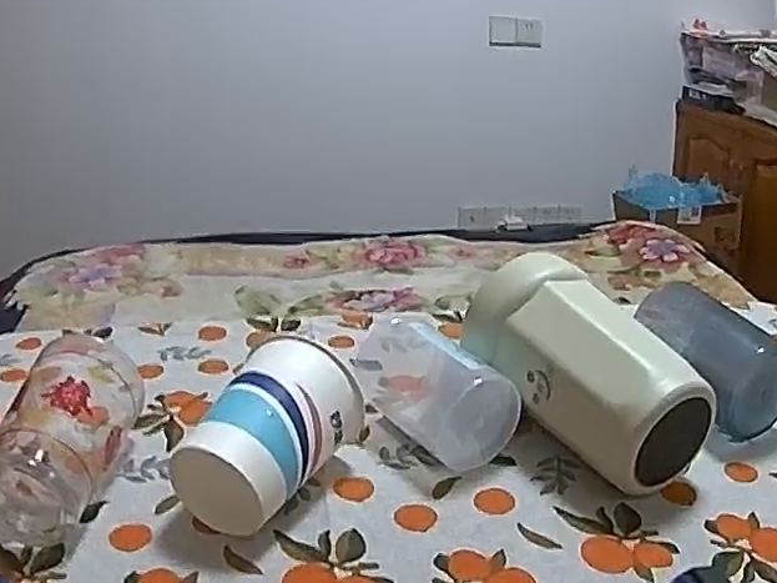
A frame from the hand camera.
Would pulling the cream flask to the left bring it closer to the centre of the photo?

yes

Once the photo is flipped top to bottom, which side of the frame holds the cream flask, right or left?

right

